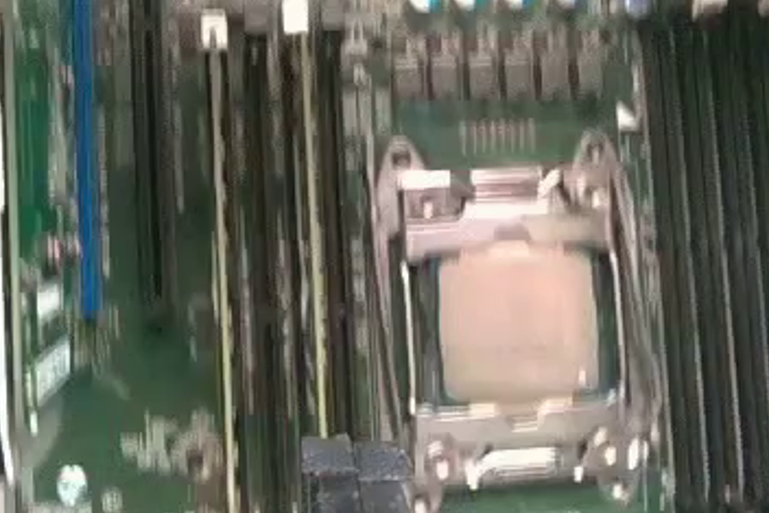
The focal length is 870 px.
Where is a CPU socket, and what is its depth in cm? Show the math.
Location: (503, 260)
Edges: (489, 169), (532, 481)
Span in the image = √((532 − 489)² + (481 − 169)²) = 315 px
Real span ≈ 8.5 cm
Distance = focal length × real span ÷ span in the image = 870 × 8.5 ÷ 315 = 23.5 cm
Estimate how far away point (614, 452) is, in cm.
23.5
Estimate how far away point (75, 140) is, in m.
0.22
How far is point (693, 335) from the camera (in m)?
0.24
